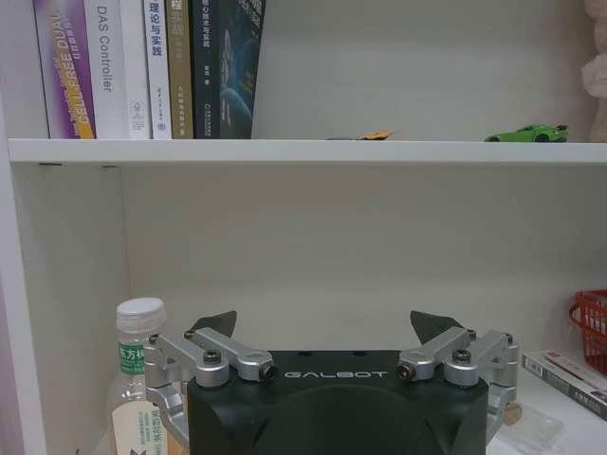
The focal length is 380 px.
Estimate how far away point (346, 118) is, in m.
0.556
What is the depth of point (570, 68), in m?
0.580
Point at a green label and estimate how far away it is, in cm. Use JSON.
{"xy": [131, 354], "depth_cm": 31.4}
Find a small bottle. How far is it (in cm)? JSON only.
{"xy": [137, 433], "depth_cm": 31.2}
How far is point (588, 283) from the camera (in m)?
0.648
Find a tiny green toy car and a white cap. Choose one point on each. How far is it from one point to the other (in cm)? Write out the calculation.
Tiny green toy car: pixel (534, 133), depth: about 40.4 cm
White cap: pixel (137, 315), depth: about 31.2 cm
Difference in the image plane: about 42.9 cm
Depth difference = 40.4 - 31.2 = 9.2 cm
Distance = sqrt(difference in the image plane^2 + depth difference^2) = sqrt(42.9^2 + 9.2^2) = 43.9 cm
